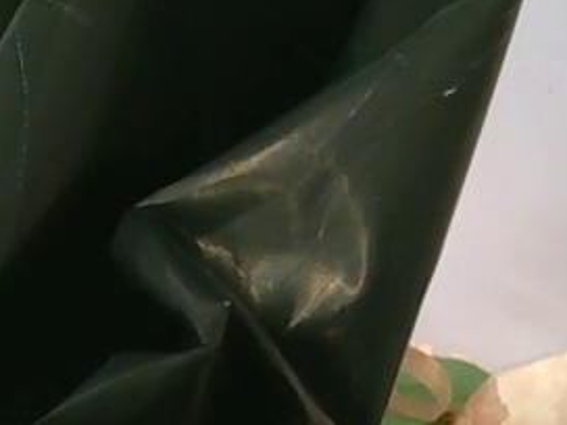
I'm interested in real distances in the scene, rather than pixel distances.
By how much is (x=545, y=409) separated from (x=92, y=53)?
611 mm

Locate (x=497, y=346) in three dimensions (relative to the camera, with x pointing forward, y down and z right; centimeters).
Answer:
(69.6, 10.2, 15.9)

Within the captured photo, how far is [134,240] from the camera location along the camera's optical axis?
8.6cm

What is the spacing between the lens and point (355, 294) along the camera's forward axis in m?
0.084

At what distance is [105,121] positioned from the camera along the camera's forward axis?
9.0 cm

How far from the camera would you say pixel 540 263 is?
0.624 m

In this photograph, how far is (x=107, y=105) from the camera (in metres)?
0.090

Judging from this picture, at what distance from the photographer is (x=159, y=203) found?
0.085 meters

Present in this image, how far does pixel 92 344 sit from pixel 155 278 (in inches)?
0.53

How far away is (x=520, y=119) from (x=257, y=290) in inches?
19.48

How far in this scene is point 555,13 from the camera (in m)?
0.498

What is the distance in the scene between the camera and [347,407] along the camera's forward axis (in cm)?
8.4

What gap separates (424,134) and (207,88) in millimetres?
26

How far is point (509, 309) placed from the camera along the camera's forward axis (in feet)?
2.177

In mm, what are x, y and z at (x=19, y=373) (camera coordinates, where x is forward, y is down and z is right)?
(88, 16, -26)

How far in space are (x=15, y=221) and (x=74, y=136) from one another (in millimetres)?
10

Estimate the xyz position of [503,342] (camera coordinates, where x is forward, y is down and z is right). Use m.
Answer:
(0.691, 0.098, 0.162)
